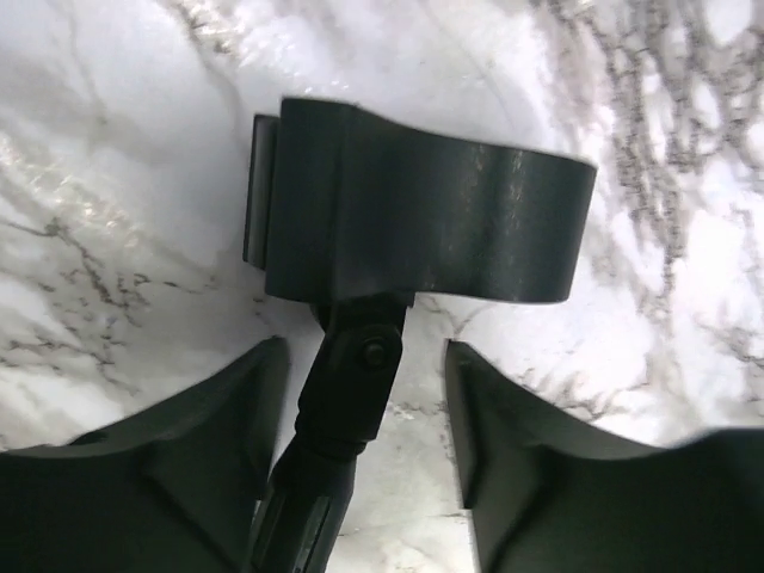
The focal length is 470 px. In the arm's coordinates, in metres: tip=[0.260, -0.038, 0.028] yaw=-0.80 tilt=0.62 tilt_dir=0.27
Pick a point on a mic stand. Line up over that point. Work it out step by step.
Mic stand: pixel (340, 407)
Where the gripper would land: (364, 351)
Offset right in the picture ~ -0.014 m
Offset up in the picture ~ -0.003 m
Picture right, in the arm's axes = (cos(yaw), sin(yaw)) = (cos(-0.80), sin(-0.80)) = (0.697, -0.717)
Picture up, in the arm's axes = (-sin(yaw), cos(yaw)) = (0.717, 0.697)
Move = offset right * picture right + offset up * picture up = -0.014 * (0.697, -0.717) + (-0.003) * (0.717, 0.697) = (-0.012, 0.008) m
Target = tip + move = (0.260, -0.038) + (-0.012, 0.008) = (0.248, -0.030) m
Distance to move = sqrt((-0.012)**2 + 0.008**2) = 0.014 m
Lined up already (within 0.02 m)? 0.014 < 0.02, so yes
